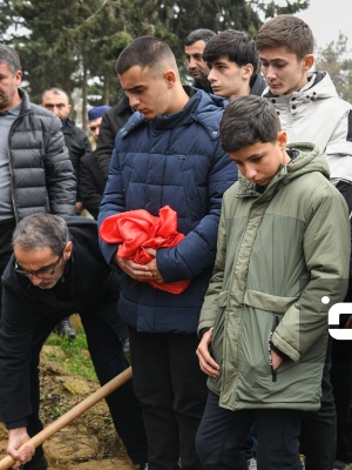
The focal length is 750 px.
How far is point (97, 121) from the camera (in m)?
6.848
